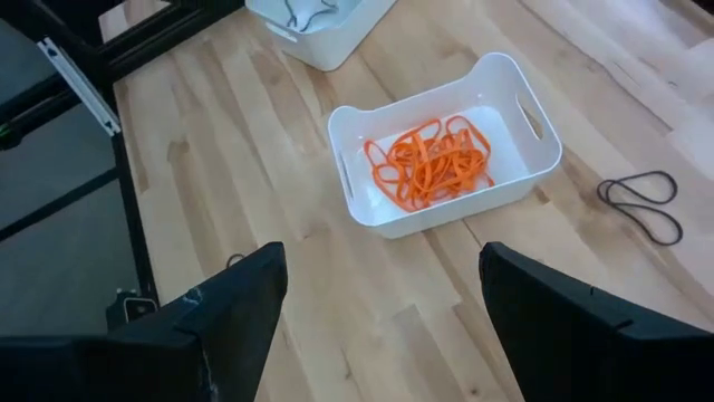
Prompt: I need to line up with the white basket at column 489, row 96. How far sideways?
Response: Right 14.0 cm

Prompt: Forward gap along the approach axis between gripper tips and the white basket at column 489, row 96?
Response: 32.9 cm

